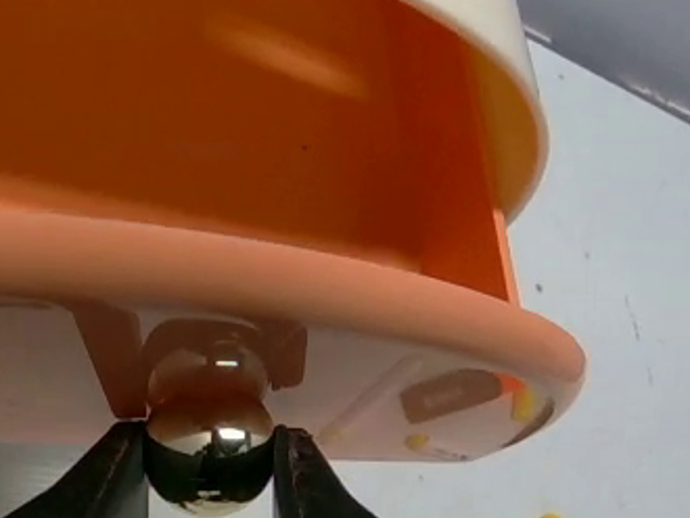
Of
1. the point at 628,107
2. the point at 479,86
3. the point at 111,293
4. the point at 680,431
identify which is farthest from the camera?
the point at 628,107

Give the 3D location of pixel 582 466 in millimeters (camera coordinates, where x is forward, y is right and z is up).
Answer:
(549, 155, -137)

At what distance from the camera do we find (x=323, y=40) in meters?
0.228

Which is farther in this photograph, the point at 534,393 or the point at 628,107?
the point at 628,107

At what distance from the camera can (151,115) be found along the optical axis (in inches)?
7.67

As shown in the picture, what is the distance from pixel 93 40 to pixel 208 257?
11.0 cm

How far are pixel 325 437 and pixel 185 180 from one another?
0.069m

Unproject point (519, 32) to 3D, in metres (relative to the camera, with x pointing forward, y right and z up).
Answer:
(0.182, 0.035, 0.046)

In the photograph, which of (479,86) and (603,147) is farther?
(603,147)

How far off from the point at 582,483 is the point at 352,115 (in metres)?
0.395

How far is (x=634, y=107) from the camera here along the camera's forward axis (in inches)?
30.31

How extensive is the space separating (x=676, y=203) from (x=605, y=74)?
0.138 meters

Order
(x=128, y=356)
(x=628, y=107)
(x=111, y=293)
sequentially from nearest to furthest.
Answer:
(x=111, y=293) < (x=128, y=356) < (x=628, y=107)

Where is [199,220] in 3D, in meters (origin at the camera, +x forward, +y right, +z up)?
(0.194, -0.035, 0.009)

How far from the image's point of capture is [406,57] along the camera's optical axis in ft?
0.750

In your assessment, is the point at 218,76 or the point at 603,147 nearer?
the point at 218,76

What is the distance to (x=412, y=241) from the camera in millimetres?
228

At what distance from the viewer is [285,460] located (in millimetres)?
120

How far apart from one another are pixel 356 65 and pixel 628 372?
0.459 meters

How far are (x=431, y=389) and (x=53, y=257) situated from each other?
0.250 feet

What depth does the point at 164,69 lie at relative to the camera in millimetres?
200

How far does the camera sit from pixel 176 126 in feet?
0.650

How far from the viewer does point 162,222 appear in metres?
0.188
